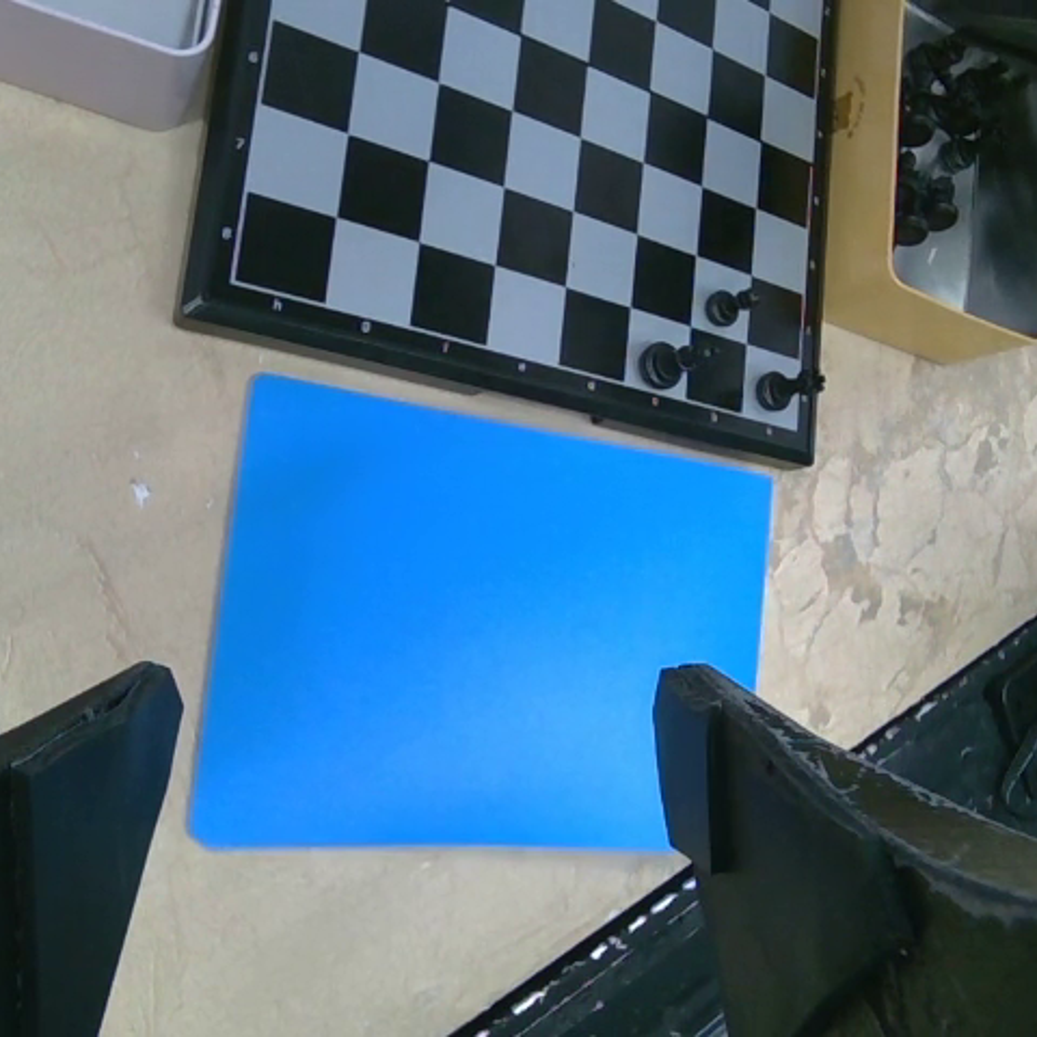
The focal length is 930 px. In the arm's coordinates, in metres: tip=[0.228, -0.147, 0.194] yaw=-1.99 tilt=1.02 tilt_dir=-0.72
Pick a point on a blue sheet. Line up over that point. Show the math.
Blue sheet: at (485, 567)
Going straight down, the gripper lands at: (207, 658)
Offset right in the picture: about 0.100 m
Offset up in the picture: about 0.034 m
Picture right, in the arm's axes = (cos(yaw), sin(yaw)) = (cos(-1.99), sin(-1.99)) = (-0.407, -0.913)
Picture up, in the arm's axes = (-sin(yaw), cos(yaw)) = (0.913, -0.407)
Move = offset right * picture right + offset up * picture up = 0.100 * (-0.407, -0.913) + 0.034 * (0.913, -0.407) = (-0.010, -0.105) m
Target = tip + move = (0.228, -0.147) + (-0.010, -0.105) = (0.218, -0.252) m
Length of the move = sqrt((-0.010)^2 + (-0.105)^2) = 0.105 m
Lined up already (within 0.02 m)? 0.105 >= 0.02, so no
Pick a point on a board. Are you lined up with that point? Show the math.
Board: at (504, 171)
Going straight down, the gripper lands at: (207, 658)
Offset right in the picture: about 0.098 m
Offset up in the picture: about 0.184 m
Picture right, in the arm's axes = (cos(yaw), sin(yaw)) = (cos(-1.99), sin(-1.99)) = (-0.407, -0.913)
Picture up, in the arm's axes = (-sin(yaw), cos(yaw)) = (0.913, -0.407)
Move = offset right * picture right + offset up * picture up = 0.098 * (-0.407, -0.913) + 0.184 * (0.913, -0.407) = (0.128, -0.164) m
Target = tip + move = (0.228, -0.147) + (0.128, -0.164) = (0.356, -0.311) m
Length of the move = sqrt(0.128^2 + (-0.164)^2) = 0.208 m
Lined up (within 0.02 m)? 0.208 >= 0.02, so no
